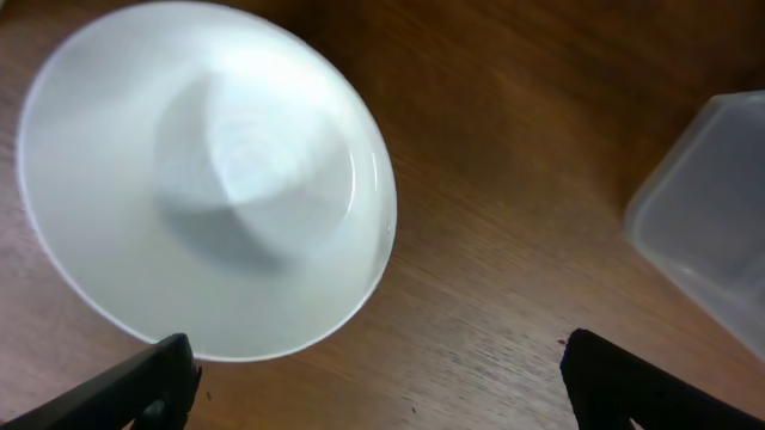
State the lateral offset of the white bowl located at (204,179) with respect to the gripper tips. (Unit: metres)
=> left 0.078
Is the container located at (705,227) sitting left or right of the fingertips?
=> right
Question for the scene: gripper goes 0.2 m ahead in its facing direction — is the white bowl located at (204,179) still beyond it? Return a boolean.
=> false
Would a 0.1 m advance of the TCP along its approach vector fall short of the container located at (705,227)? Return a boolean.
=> false
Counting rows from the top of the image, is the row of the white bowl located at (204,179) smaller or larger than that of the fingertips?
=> smaller
